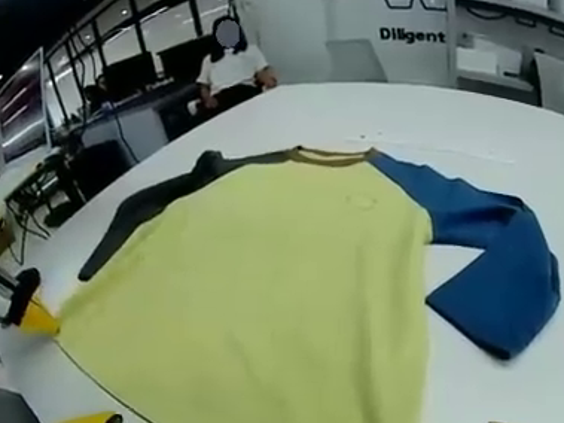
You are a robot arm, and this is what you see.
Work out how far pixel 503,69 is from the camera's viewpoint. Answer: 165.7 cm.
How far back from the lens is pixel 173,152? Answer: 68.3 cm.
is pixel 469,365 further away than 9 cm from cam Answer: Yes.
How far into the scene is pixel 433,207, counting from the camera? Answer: 31.5 cm.
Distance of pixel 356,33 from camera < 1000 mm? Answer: No.
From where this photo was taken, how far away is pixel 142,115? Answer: 202.8 cm.
